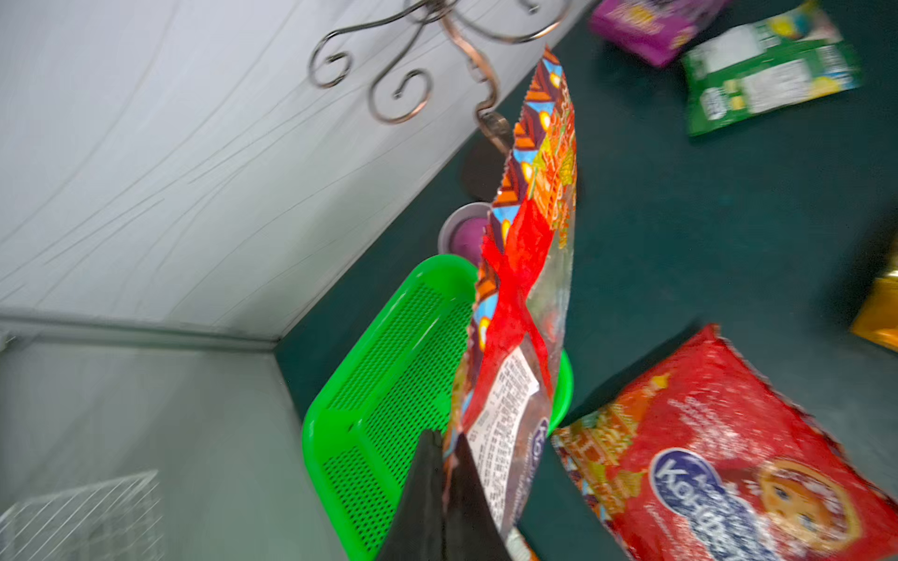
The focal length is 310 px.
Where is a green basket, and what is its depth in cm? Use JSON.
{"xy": [385, 396], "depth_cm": 54.3}
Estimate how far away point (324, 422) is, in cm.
50.3
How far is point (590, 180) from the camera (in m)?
0.489
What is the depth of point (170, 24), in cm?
28.9
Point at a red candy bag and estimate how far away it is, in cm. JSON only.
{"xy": [706, 470], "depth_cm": 32.8}
